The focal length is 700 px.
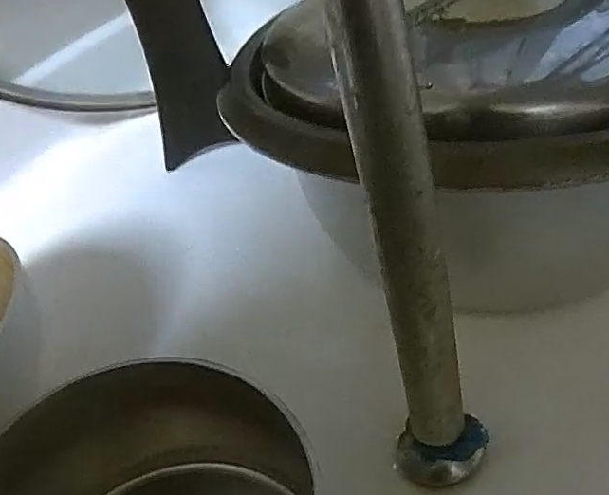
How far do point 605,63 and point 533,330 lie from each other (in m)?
0.101

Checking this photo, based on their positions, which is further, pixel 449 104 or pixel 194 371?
pixel 449 104

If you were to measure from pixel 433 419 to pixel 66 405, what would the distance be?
0.338ft

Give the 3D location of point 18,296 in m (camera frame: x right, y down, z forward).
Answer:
(-0.097, 0.014, 0.229)

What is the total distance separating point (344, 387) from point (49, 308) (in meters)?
0.160

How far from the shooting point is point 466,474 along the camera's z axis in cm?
20.6

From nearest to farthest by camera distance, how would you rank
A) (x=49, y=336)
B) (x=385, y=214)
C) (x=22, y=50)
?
(x=385, y=214) < (x=49, y=336) < (x=22, y=50)

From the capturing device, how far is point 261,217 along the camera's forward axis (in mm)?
345

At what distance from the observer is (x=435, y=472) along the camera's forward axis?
0.206m

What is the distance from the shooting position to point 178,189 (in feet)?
1.264

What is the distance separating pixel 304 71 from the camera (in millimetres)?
242

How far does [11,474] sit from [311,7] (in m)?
0.218

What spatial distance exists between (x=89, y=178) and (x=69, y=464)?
27.3 cm

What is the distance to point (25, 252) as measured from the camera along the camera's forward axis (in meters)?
0.375

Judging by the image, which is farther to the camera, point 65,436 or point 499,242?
point 499,242

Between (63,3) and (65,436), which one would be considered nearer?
(65,436)

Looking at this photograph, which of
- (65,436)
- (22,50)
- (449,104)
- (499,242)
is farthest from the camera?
(22,50)

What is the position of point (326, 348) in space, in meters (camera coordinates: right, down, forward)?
(0.008, 0.038, 0.266)

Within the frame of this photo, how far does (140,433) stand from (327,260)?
14.2 cm

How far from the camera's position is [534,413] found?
223 mm

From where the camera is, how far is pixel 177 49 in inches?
14.12

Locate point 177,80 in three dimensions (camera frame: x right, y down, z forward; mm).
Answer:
(-67, -91, 371)

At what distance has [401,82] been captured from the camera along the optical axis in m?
0.140
